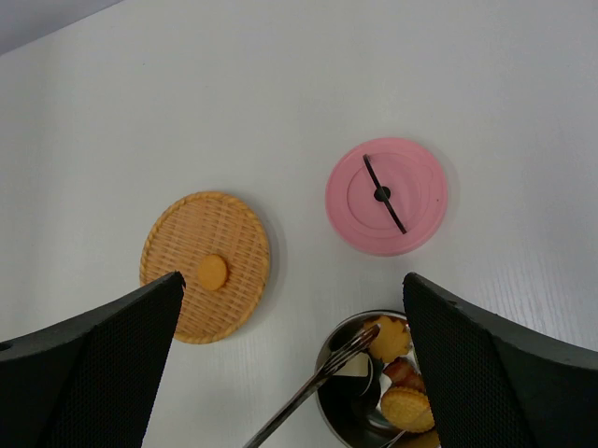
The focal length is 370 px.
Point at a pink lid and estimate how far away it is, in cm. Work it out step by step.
Location: (404, 165)
Edge pixels: (326, 196), (447, 196)
Apparent size = 447 - 326 = 121 px
Real size ≈ 12.1 cm
Depth = focal length × real size / apparent size = 370 × 12.1 / 121 = 37.0 cm
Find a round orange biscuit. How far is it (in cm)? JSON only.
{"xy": [404, 405], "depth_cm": 31.0}
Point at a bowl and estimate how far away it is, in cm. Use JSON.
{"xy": [348, 399], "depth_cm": 33.7}
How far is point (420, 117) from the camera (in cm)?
38.8
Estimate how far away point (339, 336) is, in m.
0.34
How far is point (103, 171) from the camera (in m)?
0.54
